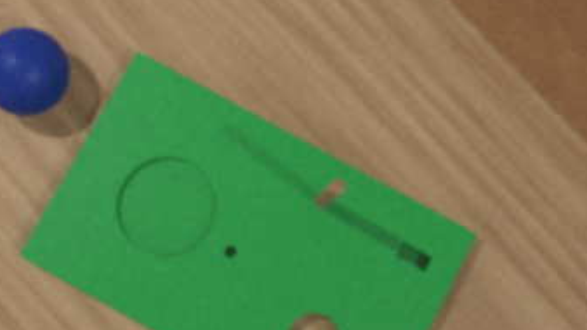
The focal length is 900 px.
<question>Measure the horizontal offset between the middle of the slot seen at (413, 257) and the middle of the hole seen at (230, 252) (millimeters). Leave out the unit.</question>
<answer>82</answer>
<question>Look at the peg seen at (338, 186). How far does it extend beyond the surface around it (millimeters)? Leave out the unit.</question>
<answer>67</answer>
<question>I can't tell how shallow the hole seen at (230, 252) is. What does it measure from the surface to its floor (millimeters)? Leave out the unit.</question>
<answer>6</answer>
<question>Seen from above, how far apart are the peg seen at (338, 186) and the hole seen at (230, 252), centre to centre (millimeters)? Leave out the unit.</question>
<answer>47</answer>
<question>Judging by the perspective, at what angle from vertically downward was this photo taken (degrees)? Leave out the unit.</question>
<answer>8</answer>
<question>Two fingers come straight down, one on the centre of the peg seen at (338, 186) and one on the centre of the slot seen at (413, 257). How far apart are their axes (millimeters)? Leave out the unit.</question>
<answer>48</answer>
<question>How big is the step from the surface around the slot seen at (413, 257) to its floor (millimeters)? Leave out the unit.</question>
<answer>6</answer>
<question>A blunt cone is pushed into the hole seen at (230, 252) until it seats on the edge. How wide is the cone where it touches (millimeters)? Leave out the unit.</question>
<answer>6</answer>
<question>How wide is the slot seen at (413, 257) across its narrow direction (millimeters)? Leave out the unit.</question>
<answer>7</answer>
